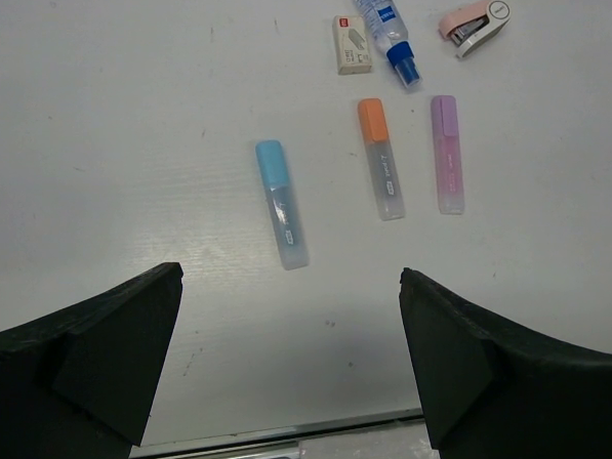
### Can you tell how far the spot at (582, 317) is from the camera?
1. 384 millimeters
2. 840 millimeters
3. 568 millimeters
1. 384 millimeters

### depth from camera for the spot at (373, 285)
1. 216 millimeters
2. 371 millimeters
2. 371 millimeters

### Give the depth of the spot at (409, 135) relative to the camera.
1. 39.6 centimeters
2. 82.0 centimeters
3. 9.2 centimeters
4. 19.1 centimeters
1. 39.6 centimeters

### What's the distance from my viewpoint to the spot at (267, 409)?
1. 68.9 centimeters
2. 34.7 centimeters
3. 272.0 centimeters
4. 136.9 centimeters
2. 34.7 centimeters

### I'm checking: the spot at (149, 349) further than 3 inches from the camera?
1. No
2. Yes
2. Yes

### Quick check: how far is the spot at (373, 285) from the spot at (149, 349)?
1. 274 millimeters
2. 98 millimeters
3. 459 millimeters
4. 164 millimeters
1. 274 millimeters

